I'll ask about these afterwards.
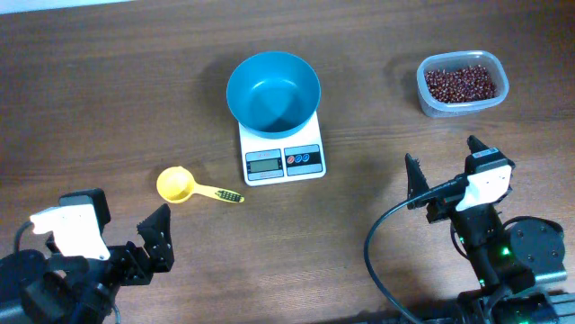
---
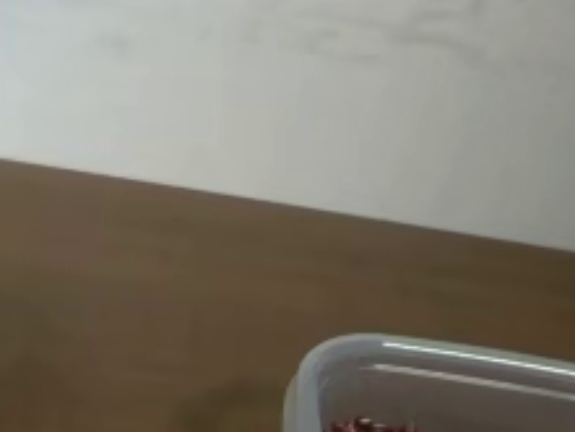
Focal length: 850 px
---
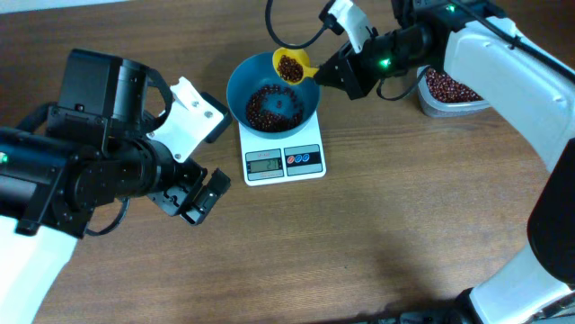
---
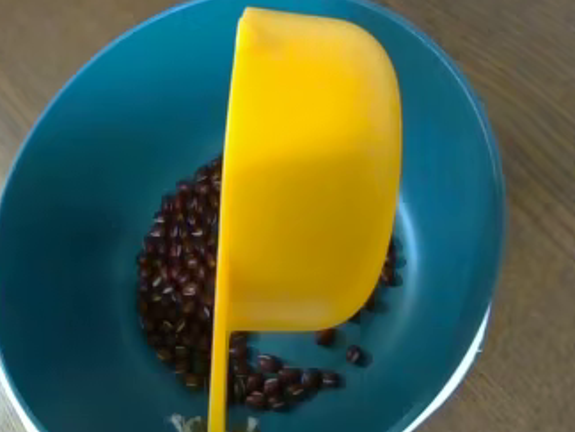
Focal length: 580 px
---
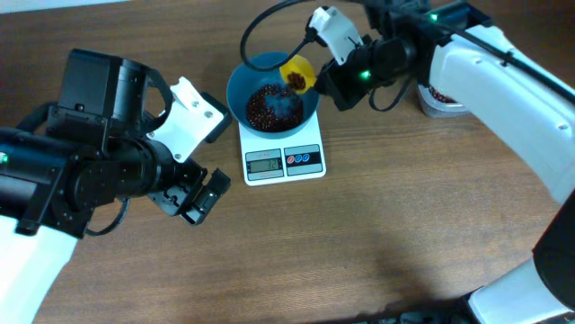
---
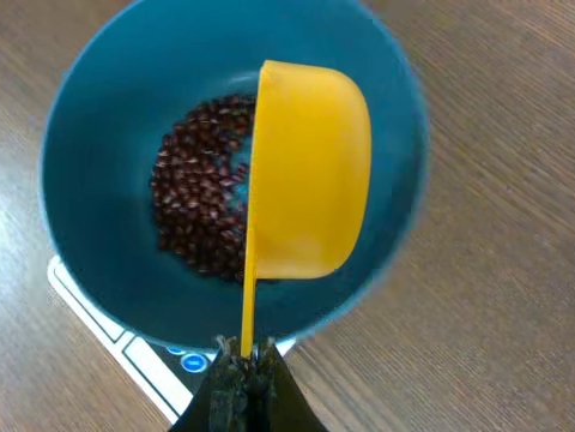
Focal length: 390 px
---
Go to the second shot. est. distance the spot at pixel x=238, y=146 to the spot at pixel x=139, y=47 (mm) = 100
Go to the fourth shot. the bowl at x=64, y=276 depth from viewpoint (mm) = 219
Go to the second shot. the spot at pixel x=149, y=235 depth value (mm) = 548
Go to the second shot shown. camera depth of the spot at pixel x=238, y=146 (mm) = 619
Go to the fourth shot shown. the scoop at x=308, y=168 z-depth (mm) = 100
